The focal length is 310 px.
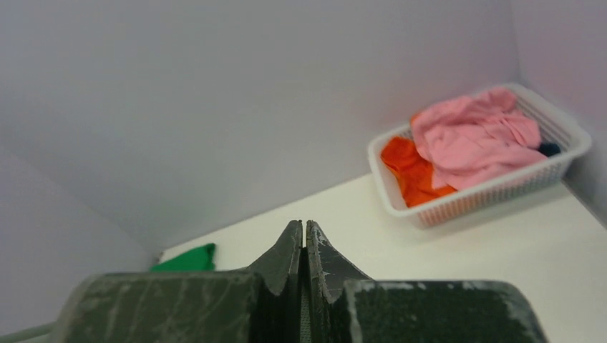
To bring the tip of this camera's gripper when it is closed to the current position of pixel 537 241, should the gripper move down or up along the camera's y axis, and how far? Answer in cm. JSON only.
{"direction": "down", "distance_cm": 8.3}

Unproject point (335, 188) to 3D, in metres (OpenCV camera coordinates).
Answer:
(0.070, 0.033, 0.844)

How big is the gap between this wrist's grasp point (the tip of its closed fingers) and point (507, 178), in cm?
49.9

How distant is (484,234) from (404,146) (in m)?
0.261

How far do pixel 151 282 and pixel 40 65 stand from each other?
2.872 feet

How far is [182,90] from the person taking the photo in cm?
69.9

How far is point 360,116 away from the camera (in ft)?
2.409

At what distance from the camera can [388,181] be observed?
2.187ft

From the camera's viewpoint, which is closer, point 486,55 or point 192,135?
point 486,55

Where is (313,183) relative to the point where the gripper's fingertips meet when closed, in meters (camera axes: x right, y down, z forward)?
(0.014, -0.006, 0.721)

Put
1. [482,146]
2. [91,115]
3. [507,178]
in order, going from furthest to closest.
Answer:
[91,115] → [482,146] → [507,178]

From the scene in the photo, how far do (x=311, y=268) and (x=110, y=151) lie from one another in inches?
35.48

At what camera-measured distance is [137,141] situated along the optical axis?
2.605 ft

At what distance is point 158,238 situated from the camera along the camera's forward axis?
1.047 meters

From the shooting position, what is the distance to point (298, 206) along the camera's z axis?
867mm

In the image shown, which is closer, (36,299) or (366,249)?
(366,249)

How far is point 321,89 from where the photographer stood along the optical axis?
2.279ft

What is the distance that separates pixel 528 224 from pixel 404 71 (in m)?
0.379

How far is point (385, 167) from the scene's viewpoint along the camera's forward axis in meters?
0.709

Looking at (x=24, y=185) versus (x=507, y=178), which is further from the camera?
(x=24, y=185)

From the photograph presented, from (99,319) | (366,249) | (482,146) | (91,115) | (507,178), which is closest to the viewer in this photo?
(99,319)

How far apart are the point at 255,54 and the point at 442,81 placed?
406mm

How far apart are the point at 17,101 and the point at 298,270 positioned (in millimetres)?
945

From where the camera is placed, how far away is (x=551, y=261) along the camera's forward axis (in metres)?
0.481

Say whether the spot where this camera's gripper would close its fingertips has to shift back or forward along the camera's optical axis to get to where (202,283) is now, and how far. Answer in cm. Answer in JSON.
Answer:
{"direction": "back", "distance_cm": 11.5}

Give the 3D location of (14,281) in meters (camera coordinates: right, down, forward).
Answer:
(-0.698, 0.251, 0.728)

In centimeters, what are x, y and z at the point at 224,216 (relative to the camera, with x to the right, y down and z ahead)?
(-26.5, 12.8, 96.7)
